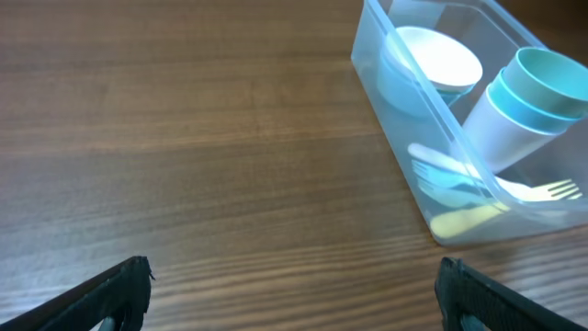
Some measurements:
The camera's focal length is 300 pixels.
Relative to my fingertips, how far to the side is the blue bowl at <539, 119>? Measure in cm.
20.8cm right
Does the TCP fall short of the blue bowl at <539, 119> after 40cm along its heading? (yes/no)
no
